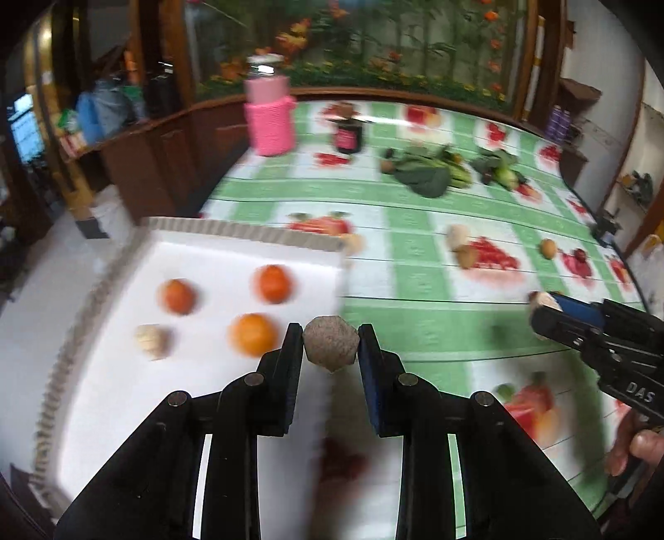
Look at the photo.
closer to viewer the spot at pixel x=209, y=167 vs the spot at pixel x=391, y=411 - The spot at pixel x=391, y=411
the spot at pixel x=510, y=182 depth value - 355 millimeters
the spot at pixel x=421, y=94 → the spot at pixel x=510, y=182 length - 970 millimeters
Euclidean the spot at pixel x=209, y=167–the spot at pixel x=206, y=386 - 1419 millimeters
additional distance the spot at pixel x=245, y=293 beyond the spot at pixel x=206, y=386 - 58 millimeters
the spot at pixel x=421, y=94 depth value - 988 millimeters
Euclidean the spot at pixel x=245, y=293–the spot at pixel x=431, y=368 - 170 millimeters
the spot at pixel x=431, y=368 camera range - 180 millimeters
